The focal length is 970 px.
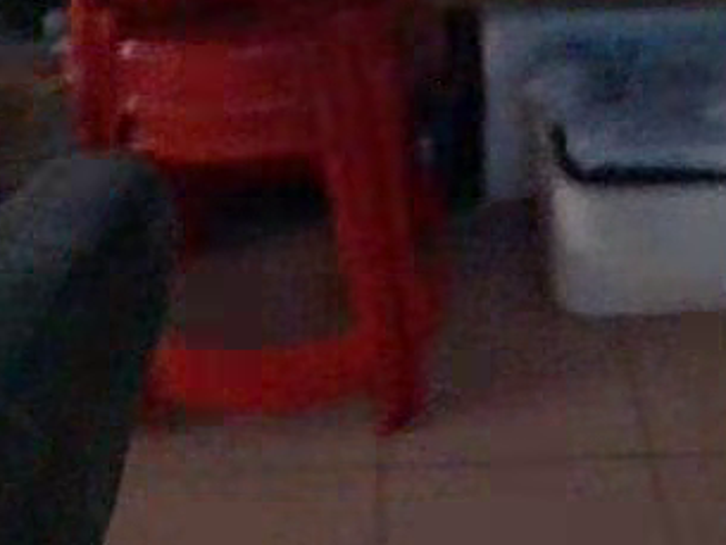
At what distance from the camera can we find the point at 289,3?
80.9cm

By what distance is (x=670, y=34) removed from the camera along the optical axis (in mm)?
1045

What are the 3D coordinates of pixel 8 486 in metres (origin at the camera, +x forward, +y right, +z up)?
(0.067, -0.023, -0.014)

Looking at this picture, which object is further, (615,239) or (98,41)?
(615,239)

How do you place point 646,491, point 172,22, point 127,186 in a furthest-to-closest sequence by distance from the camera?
1. point 646,491
2. point 172,22
3. point 127,186

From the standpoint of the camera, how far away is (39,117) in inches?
40.72

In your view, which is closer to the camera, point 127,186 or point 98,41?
point 127,186

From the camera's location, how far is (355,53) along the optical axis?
78.8 centimetres

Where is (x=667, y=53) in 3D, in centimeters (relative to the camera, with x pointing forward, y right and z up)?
(104.6, 33.8, 24.2)

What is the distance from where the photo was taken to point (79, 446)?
7.8 centimetres

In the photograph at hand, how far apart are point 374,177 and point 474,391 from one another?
318 millimetres

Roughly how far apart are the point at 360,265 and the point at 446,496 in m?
0.252

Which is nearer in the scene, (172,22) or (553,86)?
(172,22)

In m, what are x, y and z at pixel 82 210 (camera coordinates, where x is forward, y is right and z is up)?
(0.086, -0.024, 0.005)

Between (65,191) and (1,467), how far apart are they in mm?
31

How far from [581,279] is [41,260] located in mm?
1023

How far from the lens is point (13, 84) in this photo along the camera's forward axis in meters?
1.001

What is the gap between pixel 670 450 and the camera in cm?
98.5

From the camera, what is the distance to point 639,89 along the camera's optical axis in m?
1.002

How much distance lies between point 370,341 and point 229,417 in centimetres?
20.1

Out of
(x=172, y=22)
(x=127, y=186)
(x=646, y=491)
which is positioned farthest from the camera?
(x=646, y=491)

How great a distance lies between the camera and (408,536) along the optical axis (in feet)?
3.102

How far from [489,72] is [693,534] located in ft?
1.741
